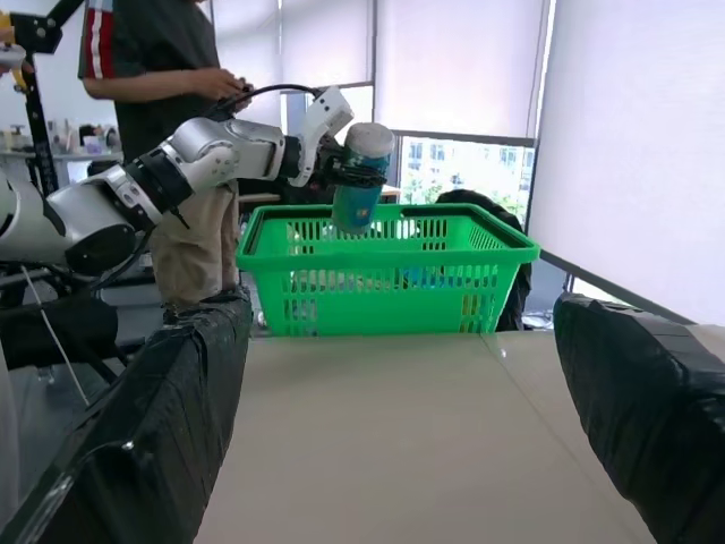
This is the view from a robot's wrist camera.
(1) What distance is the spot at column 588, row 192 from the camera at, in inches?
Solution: 41.6 inches
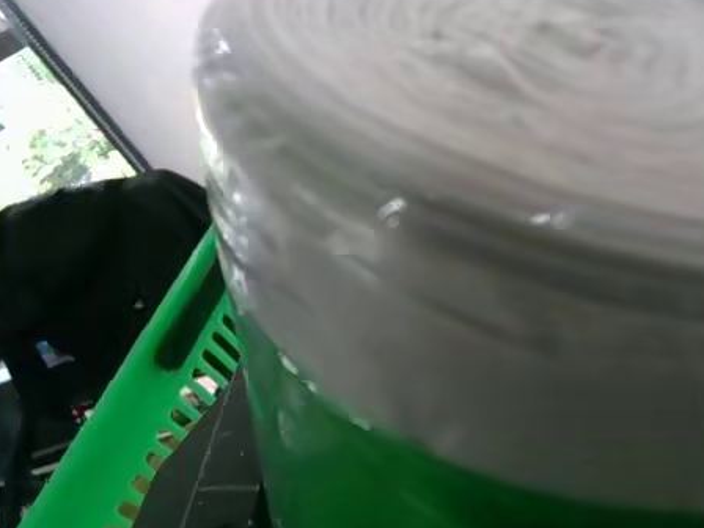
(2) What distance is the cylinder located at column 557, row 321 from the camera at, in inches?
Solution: 1.8 inches
